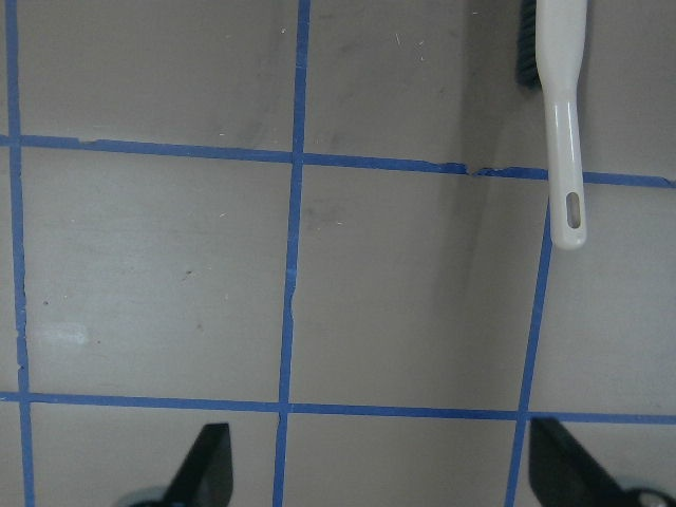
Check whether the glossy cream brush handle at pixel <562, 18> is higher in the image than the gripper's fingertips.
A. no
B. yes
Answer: B.
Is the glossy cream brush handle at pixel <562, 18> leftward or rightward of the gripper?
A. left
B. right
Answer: B.
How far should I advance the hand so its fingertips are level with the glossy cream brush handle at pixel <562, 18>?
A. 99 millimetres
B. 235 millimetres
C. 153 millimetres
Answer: B.
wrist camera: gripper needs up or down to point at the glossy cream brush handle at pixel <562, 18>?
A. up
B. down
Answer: A.
